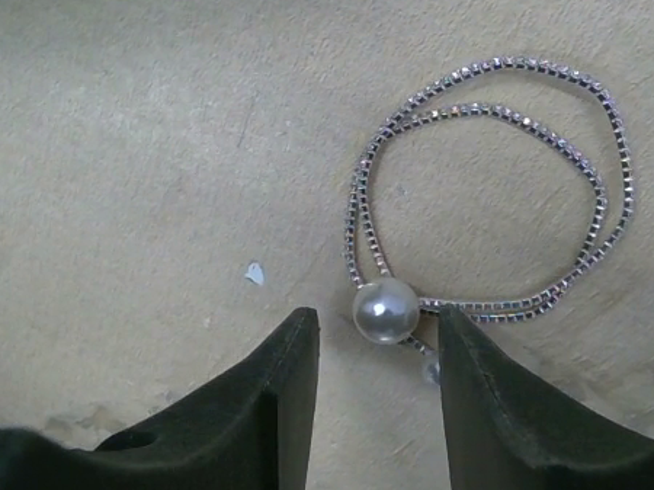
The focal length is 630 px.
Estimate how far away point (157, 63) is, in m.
0.15
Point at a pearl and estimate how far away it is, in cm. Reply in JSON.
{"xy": [387, 300], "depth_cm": 15.2}
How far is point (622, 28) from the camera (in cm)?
12.5
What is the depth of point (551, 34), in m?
0.13
